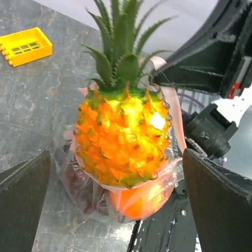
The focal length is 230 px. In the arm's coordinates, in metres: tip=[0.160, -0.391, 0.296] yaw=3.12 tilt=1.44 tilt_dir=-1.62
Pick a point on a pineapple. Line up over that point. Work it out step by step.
Pineapple: at (124, 136)
Going straight down, the gripper lands at: (78, 223)
Gap right in the image ≈ 0.015 m
Gap up in the image ≈ 0.035 m
Image right, in the arm's axes = (cos(yaw), sin(yaw)) = (cos(3.12), sin(3.12)) = (-1.000, 0.022)
Image up, in the arm's axes = (-sin(yaw), cos(yaw)) = (-0.022, -1.000)
Move = gap right * image right + gap up * image up = 0.015 * (-1.000, 0.022) + 0.035 * (-0.022, -1.000) = (-0.016, -0.035) m
Goal = tip + move = (0.160, -0.391) + (-0.016, -0.035) = (0.144, -0.426) m
Length of the move = sqrt((-0.016)^2 + (-0.035)^2) = 0.038 m
Already lined up (within 0.02 m)? 0.038 >= 0.02, so no
